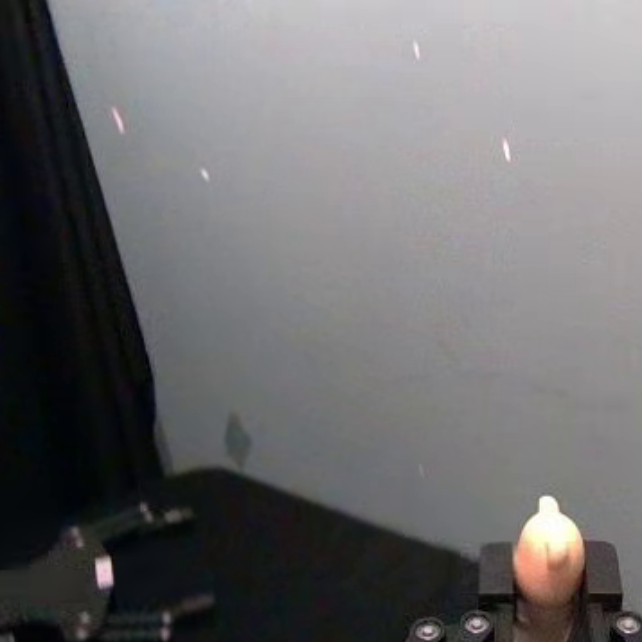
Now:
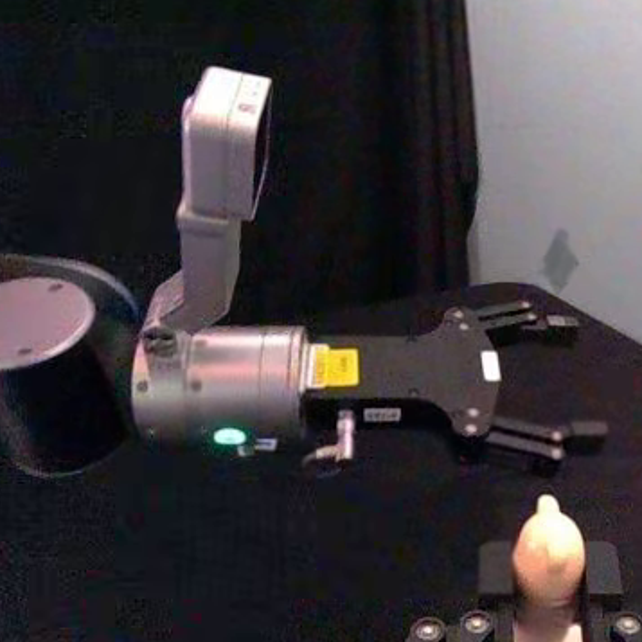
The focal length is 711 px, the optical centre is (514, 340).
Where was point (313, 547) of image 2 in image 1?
out of view
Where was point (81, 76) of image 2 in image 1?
out of view
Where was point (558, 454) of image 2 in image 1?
[167, 634]
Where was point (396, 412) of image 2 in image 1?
[9, 639]
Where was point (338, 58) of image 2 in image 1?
out of view
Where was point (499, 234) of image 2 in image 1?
[181, 425]
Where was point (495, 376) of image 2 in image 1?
[108, 581]
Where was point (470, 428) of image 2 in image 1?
[81, 635]
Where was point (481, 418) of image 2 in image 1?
[91, 622]
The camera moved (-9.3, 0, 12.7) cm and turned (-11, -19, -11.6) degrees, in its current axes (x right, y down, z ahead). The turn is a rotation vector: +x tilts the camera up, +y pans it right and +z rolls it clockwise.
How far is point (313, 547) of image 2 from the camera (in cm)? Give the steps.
Same point in image 1: out of view, so can't triangulate
Estimated depth ≈ 43.4 cm
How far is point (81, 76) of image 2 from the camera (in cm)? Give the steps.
Same point in image 1: out of view, so can't triangulate
Estimated depth ≈ 76.5 cm
